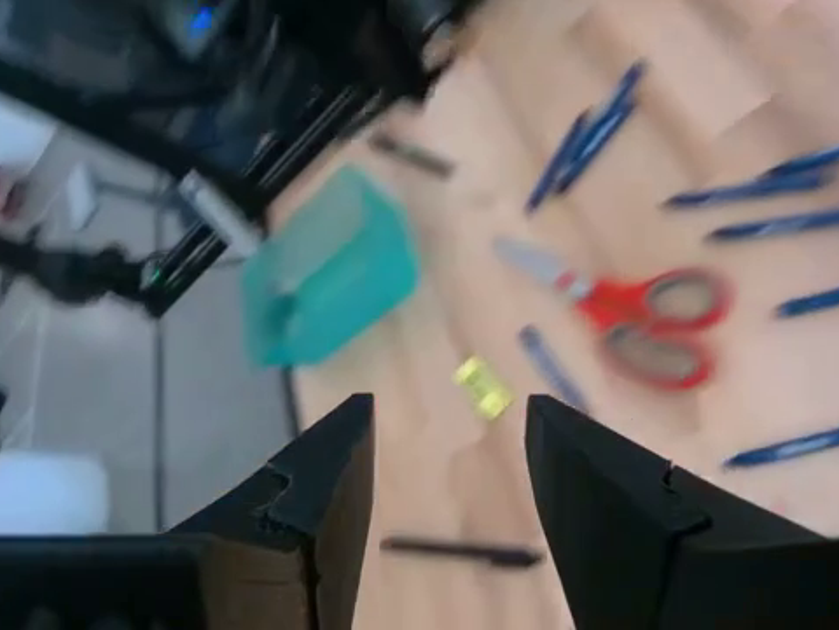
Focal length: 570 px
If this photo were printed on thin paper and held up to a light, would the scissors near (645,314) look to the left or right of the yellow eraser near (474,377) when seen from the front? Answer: right
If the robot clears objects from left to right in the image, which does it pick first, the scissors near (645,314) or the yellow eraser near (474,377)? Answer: the yellow eraser
